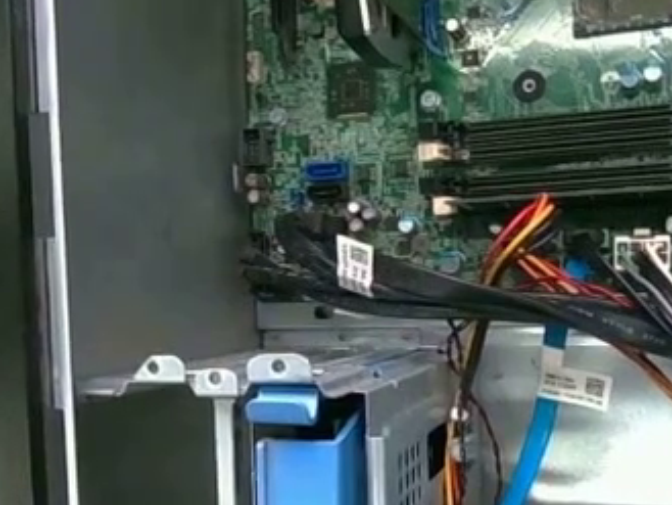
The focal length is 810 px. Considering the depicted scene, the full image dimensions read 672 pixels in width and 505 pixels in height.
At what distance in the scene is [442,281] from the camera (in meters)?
0.249

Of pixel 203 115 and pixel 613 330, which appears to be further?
pixel 203 115

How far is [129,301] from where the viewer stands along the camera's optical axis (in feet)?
0.813

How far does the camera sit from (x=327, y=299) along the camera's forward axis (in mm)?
280

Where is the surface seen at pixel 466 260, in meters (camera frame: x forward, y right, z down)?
(0.322, 0.052, 0.004)

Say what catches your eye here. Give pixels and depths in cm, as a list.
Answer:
- cage (180, 375): 20.5 cm

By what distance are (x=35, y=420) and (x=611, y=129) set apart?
0.220m

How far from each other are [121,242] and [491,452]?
0.171 m

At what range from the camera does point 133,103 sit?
259mm

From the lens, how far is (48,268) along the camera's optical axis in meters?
0.209

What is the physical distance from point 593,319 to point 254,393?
11.0 centimetres

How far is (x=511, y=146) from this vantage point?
31.2 cm

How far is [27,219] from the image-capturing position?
8.17 inches

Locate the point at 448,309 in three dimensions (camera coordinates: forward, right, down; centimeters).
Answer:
(25.8, 3.6, 1.8)

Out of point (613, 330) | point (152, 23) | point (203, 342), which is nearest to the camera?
point (613, 330)

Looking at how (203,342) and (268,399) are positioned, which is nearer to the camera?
(268,399)

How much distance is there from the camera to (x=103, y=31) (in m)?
0.241

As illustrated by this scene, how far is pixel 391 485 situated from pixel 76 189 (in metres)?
0.114
